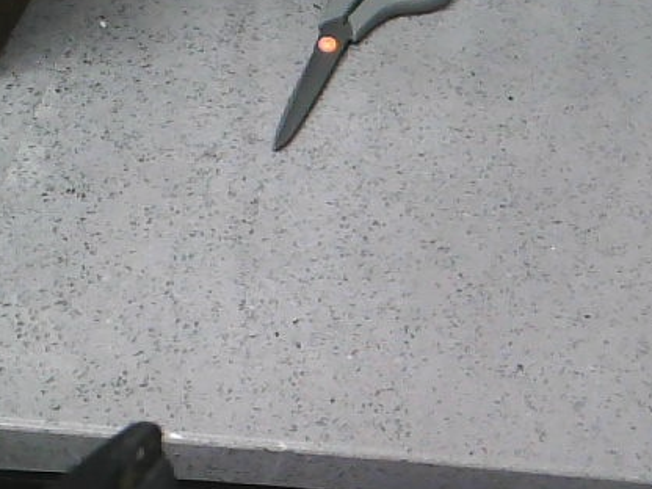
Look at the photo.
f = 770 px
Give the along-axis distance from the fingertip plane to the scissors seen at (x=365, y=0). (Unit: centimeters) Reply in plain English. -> Measured along the approach axis, the fingertips are short of the scissors seen at (x=365, y=0) by 37.4 centimeters.
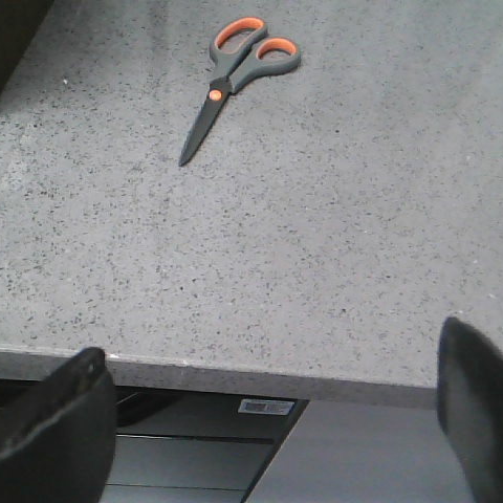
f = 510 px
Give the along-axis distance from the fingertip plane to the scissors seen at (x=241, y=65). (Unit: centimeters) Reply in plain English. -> Measured along the approach axis, the fingertips are short of the scissors seen at (x=241, y=65) by 37.5 centimeters.
